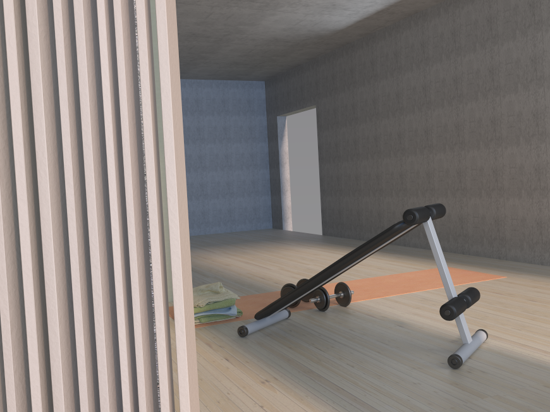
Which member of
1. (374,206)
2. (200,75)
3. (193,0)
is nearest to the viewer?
(193,0)

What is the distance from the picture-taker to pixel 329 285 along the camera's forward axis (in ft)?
15.6

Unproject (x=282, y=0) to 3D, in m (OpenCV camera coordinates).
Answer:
(0.08, -2.13, 5.79)

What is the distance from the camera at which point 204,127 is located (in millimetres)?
9997

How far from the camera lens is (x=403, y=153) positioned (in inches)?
273

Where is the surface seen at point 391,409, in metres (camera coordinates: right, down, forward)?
(0.45, 0.80, 2.21)

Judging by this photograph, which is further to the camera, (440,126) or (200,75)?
(200,75)

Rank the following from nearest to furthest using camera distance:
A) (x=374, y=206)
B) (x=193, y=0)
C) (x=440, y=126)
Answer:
(x=193, y=0) → (x=440, y=126) → (x=374, y=206)

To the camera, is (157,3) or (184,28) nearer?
(157,3)

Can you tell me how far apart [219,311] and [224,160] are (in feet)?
22.0

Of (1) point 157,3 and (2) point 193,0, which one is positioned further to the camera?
(2) point 193,0

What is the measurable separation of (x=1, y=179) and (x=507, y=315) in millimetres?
3407

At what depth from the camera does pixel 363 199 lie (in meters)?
7.77

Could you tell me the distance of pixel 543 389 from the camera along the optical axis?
233 cm

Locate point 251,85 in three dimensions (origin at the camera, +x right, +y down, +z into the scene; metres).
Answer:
(-0.44, -2.23, 10.36)

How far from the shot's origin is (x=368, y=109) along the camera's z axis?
24.7ft

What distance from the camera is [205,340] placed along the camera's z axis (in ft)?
10.8

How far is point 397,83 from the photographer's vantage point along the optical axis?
692 centimetres

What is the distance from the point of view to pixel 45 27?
77cm

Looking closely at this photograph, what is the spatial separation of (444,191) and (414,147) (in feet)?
2.35

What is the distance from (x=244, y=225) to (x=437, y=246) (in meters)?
7.64

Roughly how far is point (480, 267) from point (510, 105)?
5.20 feet

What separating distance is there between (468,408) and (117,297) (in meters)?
1.81
